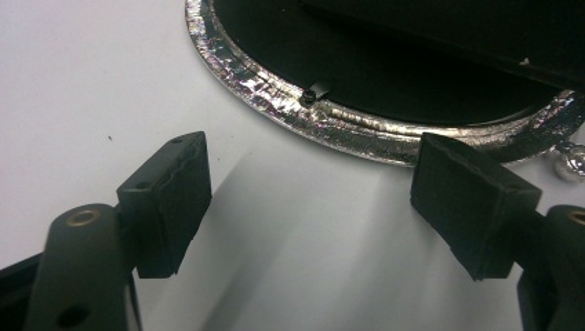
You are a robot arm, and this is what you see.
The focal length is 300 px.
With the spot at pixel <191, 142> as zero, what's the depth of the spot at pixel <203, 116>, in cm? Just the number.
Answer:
3.4
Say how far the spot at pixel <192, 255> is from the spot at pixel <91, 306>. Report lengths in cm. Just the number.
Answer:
5.4
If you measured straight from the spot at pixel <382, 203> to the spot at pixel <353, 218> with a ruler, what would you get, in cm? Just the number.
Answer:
1.2
